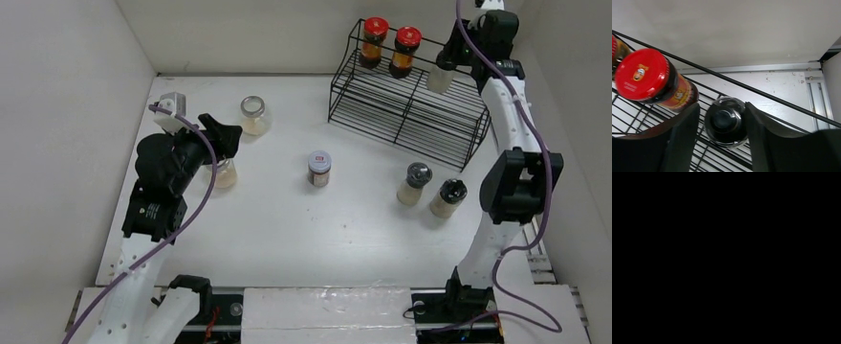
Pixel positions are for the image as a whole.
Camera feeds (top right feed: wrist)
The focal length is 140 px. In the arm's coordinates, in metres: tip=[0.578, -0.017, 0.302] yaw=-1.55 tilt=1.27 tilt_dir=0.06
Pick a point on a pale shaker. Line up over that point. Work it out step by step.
Pale shaker: at (726, 123)
Where the gripper would land: (722, 106)
Offset right in the image: about 0.004 m
Offset up in the image: about -0.019 m
Image right, in the arm's axes = (cos(yaw), sin(yaw)) = (cos(-1.55), sin(-1.55)) = (0.021, -1.000)
Image up, in the arm's axes = (-sin(yaw), cos(yaw)) = (1.000, 0.021)
Move = offset right * image right + offset up * image up = 0.004 * (0.021, -1.000) + (-0.019) * (1.000, 0.021) = (-0.019, -0.004) m
Target = tip + move = (0.578, -0.017) + (-0.019, -0.004) = (0.559, -0.021) m
Distance to move = sqrt((-0.019)^2 + (-0.004)^2) = 0.019 m
Lined up before moving (within 0.02 m)? 0.019 < 0.02, so yes
